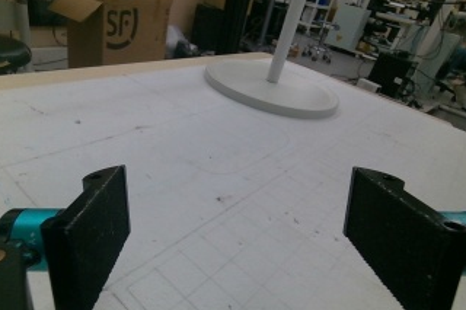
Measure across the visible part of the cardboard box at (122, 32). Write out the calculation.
True span ~ 59.0 cm
Endpoints: (67, 32), (166, 32)
Apparent span = 166 - 67 = 99 px
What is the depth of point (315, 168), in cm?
31.3
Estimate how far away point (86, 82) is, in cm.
38.1
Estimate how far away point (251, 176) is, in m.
0.28
